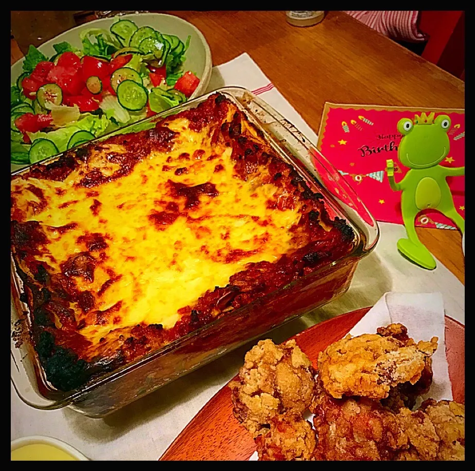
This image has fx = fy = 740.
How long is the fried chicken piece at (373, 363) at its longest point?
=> Looks like 7.1 cm.
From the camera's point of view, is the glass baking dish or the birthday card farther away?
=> The birthday card, by depth.
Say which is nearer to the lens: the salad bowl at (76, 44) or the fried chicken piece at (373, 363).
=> The fried chicken piece, I think.
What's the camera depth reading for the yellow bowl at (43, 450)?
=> Somewhere near 46.2 cm.
